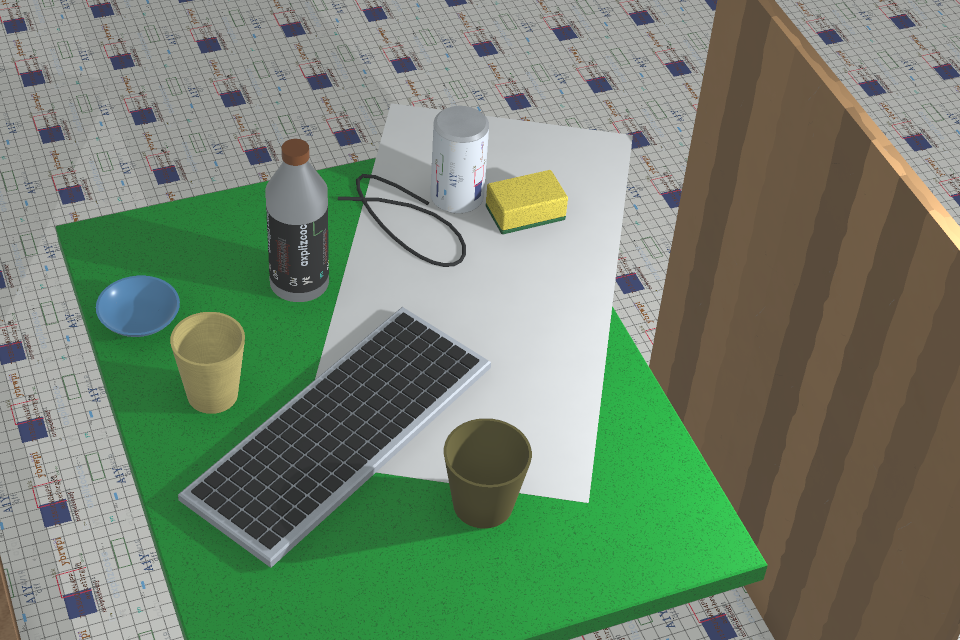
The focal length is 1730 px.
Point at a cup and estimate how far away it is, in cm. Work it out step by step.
Location: (486, 464)
Edge pixels: (481, 419), (500, 523)
Size in the image = √((500 − 481)² + (523 − 419)²) = 106 px
True size ≈ 10.9 cm
Distance from the camera = focal length × true size / size in the image = 1730 × 10.9 / 106 = 177.9 cm
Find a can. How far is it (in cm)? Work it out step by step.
Location: (459, 159)
Edge pixels: (457, 213), (462, 106)
Size in the image = √((462 − 457)² + (213 − 106)²) = 107 px
True size ≈ 13.2 cm
Distance from the camera = focal length × true size / size in the image = 1730 × 13.2 / 107 = 213.4 cm
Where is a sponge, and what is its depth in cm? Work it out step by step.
Location: (526, 201)
Edge pixels: (488, 210), (565, 193)
Size in the image = √((565 − 488)² + (210 − 193)²) = 79 px
True size ≈ 9.6 cm
Distance from the camera = focal length × true size / size in the image = 1730 × 9.6 / 79 = 210.2 cm
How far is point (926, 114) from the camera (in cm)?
337.2
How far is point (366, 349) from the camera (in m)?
1.931
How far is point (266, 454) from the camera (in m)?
1.821
